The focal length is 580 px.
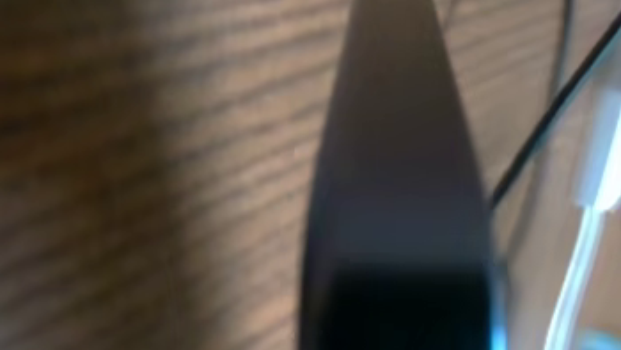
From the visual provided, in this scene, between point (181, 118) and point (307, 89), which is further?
point (307, 89)

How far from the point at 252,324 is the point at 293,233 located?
27 millimetres

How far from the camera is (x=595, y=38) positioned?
35.9cm

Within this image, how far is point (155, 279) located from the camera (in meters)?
0.131

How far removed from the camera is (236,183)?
0.467 feet

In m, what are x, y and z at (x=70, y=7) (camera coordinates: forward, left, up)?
(0.101, 0.039, 0.027)

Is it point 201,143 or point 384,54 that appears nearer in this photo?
point 384,54

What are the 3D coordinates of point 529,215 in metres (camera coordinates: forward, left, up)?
(0.359, -0.142, -0.026)

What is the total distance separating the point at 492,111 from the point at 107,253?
0.185m

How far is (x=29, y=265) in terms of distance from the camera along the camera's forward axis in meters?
0.109

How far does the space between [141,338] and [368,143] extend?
0.094 m

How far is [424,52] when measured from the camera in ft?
0.254

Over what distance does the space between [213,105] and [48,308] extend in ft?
0.167

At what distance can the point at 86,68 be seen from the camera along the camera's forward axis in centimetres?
10.6

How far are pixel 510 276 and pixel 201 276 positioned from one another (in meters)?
0.272

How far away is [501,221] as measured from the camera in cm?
31.1

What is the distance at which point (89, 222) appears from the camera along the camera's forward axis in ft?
0.378

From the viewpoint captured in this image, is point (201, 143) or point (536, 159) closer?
point (201, 143)

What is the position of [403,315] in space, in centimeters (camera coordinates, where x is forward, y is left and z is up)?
(4.5, -0.7, -1.1)

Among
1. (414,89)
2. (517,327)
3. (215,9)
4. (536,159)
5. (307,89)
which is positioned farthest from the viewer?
(517,327)

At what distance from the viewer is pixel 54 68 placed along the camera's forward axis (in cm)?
10.2

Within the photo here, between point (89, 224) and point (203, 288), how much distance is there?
3.7cm

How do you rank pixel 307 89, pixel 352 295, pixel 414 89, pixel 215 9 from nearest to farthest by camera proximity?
pixel 352 295 → pixel 414 89 → pixel 215 9 → pixel 307 89
